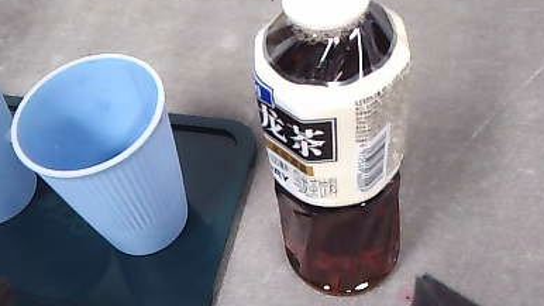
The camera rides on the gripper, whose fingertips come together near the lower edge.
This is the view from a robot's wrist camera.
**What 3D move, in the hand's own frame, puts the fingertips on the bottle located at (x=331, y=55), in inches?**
1.7 right, 0.8 up, 4.7 forward

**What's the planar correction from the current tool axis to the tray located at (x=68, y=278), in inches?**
3.5 left, 5.8 down

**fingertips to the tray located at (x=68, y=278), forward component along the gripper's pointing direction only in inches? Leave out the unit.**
9.2

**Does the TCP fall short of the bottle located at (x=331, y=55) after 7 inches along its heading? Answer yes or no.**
No

